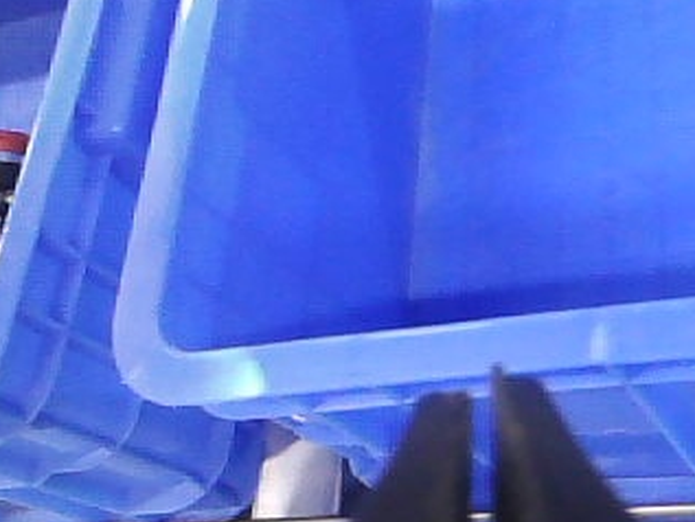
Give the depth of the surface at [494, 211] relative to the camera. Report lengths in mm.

~473 mm

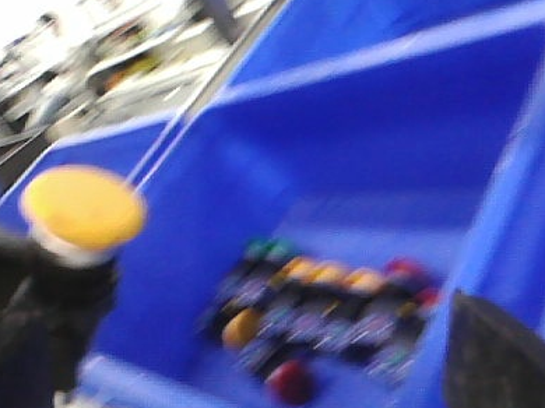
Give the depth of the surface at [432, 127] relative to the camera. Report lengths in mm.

~584 mm

